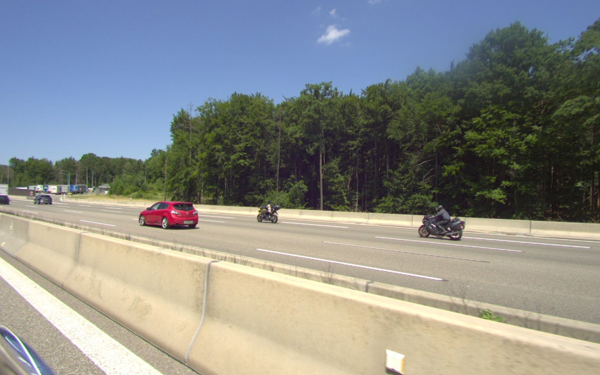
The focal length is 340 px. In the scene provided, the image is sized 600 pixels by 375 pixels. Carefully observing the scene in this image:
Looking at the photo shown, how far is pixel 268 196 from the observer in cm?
7582

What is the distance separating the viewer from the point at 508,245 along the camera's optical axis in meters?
14.5

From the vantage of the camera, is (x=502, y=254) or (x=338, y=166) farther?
(x=338, y=166)

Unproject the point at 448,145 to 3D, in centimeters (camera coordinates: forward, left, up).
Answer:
(4370, -1901, 519)

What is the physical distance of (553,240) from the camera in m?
17.7

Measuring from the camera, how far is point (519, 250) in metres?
13.1

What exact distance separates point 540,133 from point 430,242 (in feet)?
107

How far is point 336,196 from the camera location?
77.1 m

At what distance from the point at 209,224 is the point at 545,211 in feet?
133

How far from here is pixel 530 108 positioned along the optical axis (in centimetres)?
4237

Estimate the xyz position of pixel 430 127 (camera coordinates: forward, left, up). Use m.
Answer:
(53.84, -20.60, 9.17)

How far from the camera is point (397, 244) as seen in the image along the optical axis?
13826 millimetres

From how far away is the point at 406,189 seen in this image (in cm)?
5816

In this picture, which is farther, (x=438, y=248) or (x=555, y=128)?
(x=555, y=128)

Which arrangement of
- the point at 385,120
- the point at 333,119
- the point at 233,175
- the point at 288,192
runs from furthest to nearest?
the point at 233,175 > the point at 288,192 > the point at 333,119 > the point at 385,120

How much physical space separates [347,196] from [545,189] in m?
32.3

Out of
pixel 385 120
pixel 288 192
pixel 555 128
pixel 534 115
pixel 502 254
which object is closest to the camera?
pixel 502 254

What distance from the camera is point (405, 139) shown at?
167ft

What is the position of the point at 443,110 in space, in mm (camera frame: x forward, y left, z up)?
(45536, -19183, 9963)

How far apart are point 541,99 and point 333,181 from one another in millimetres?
33351

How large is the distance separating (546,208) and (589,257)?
3504cm

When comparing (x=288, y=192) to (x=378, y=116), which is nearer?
(x=378, y=116)

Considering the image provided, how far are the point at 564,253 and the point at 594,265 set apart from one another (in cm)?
250
